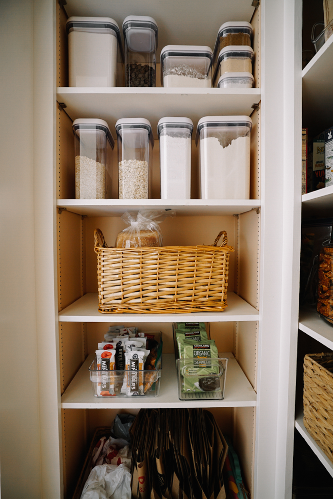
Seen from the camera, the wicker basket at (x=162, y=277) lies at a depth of 33.4 in.
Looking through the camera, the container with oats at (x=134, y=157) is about 33.9 in away.
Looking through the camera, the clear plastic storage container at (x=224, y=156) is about 33.1 in away.
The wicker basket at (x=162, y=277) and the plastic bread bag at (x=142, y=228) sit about 6.5 in from each other.
